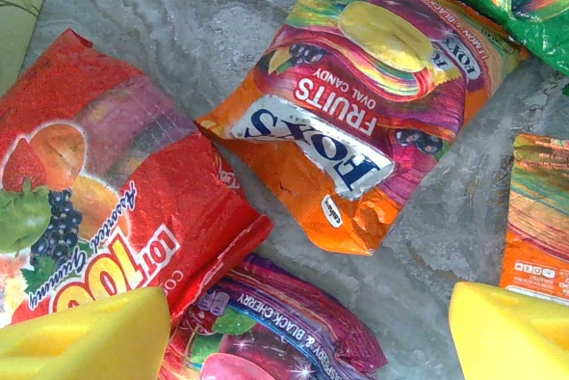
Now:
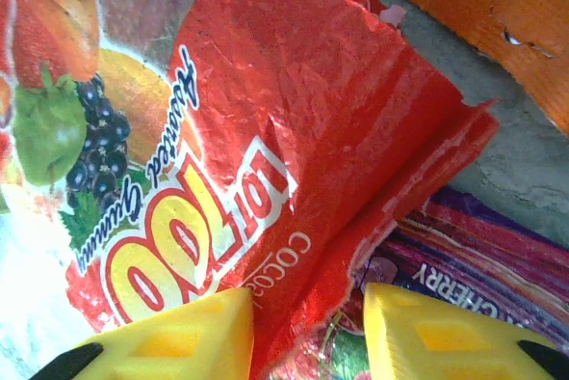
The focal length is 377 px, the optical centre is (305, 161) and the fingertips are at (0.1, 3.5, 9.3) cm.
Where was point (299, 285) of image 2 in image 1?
[174, 297]
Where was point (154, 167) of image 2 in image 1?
[95, 241]
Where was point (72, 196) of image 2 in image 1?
[34, 259]
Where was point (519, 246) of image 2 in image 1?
[287, 282]
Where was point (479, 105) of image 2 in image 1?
[265, 215]
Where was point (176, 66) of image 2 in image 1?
[125, 189]
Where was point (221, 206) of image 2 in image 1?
[134, 261]
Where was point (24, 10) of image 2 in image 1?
[25, 147]
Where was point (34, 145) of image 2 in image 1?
[5, 226]
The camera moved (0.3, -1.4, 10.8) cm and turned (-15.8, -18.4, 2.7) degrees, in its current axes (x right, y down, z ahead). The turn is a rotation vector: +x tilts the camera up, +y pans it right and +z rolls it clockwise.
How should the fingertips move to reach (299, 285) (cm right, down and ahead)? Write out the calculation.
In image 1: (174, 297)
Lens distortion: small
Corrected for the turn = (174, 297) rotated by (15.8, 18.4, -2.7) degrees = (308, 186)
Shift in y = 186 - 285 = -99 px
Pixels from centre = 186 - 161 = 25 px
Depth = (focal length · move down - pixels from centre · move ahead) / shift = (377 · (-1.4) - 25 · 10.8) / (-99) = (-527.8 - 270) / (-99) = -797.8 / (-99) = 8.1 cm
Right of the camera = (x - centre x) · depth / focal length = (299 - 305) · 8.1 / 377 = -0.1 cm
Down from the camera = (y - centre y) · depth / focal length = (285 - 161) · 8.1 / 377 = 2.7 cm
From the fingertips = (right, down, depth) - fingertips = (-0.1, 2.7, 8.1) - (0.1, 3.5, 9.3) = (-0.2, -0.8, -1.2) cm
Would closing now pinch that exact spot? maybe
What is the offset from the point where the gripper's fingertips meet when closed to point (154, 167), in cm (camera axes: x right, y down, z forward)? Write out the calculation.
In image 1: (95, 241)
Lens distortion: small
Corrected for the turn = (95, 241) rotated by (15.8, 18.4, -2.7) degrees = (238, 138)
Shift in x = 238 - 154 = 84 px
Pixels from centre = 238 - 305 = -67 px
Depth = (focal length · move right - pixels from centre · move ahead) / shift = (377 · 0.3 - (-67) · 10.8) / 84 = (113.1 - (-723.6)) / 84 = 836.7 / 84 = 10.0 cm
Right of the camera = (x - centre x) · depth / focal length = (154 - 305) · 10.0 / 377 = -4.0 cm
Down from the camera = (y - centre y) · depth / focal length = (167 - 161) · 10.0 / 377 = 0.2 cm
From the fingertips = (right, down, depth) - fingertips = (-4.0, 0.2, 10.0) - (0.1, 3.5, 9.3) = (-4.1, -3.3, 0.7) cm
Would closing now pinch that exact spot? no
